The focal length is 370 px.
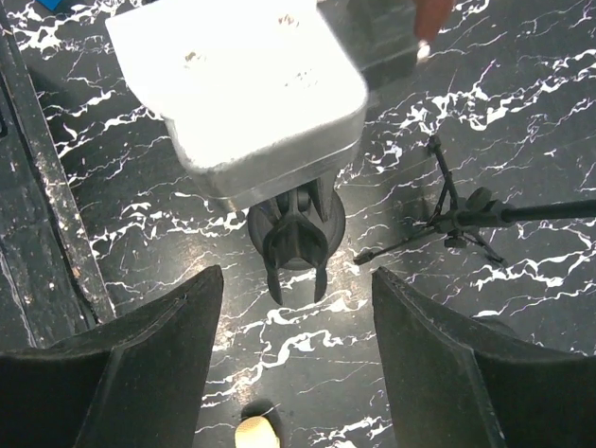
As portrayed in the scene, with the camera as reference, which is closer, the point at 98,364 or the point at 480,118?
the point at 98,364

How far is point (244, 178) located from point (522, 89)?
1.657 feet

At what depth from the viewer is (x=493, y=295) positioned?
45.3 cm

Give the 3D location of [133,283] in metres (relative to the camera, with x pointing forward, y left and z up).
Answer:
(0.443, 0.197, -0.071)

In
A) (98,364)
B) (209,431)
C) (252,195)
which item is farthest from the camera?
(209,431)

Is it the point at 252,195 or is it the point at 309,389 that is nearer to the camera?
the point at 252,195

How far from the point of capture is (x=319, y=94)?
73 mm

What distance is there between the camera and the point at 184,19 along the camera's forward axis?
77 millimetres

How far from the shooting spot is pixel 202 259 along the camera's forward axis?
0.45 m

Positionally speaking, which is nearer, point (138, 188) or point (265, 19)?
point (265, 19)

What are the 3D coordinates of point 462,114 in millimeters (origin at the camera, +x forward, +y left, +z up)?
(458, -204, 136)

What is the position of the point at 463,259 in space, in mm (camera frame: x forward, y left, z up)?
(453, -203, -44)

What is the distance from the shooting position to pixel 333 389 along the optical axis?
44.5 centimetres

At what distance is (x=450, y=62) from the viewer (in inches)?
18.08

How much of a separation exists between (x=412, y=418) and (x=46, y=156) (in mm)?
504

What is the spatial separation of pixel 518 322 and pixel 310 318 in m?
0.26

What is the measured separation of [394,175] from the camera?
1.489 feet

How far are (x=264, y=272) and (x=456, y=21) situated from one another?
393 millimetres

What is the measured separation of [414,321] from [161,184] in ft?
1.34

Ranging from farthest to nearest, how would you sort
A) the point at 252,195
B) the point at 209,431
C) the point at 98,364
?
the point at 209,431
the point at 252,195
the point at 98,364

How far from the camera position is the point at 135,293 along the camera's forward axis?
0.44 m

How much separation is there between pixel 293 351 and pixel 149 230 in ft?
0.74

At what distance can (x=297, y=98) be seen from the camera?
7.3 cm
